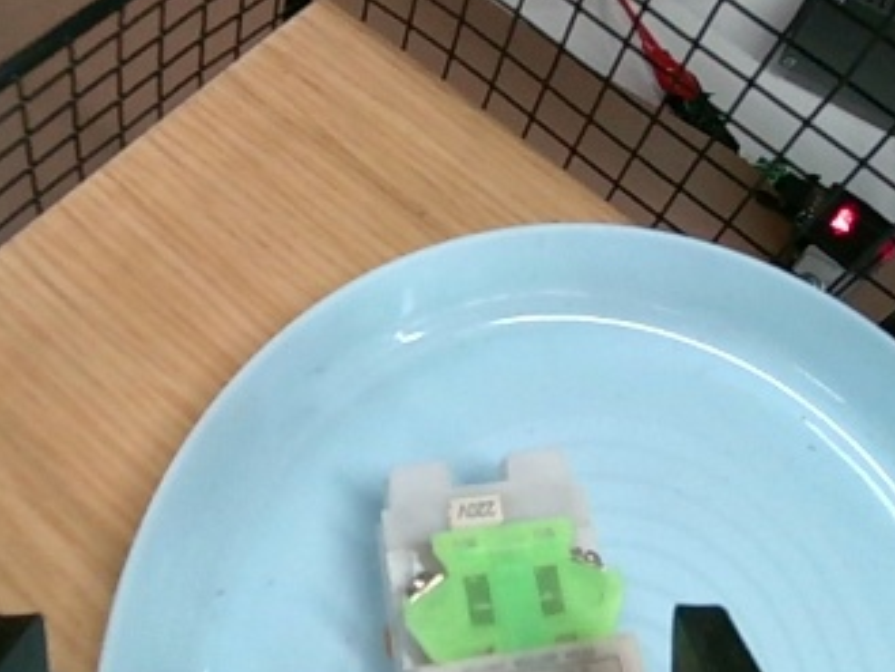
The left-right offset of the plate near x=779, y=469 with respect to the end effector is 8.2 centimetres to the right.
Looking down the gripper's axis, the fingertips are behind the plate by 5.6 centimetres.
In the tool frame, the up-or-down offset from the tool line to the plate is 0.8 centimetres up.
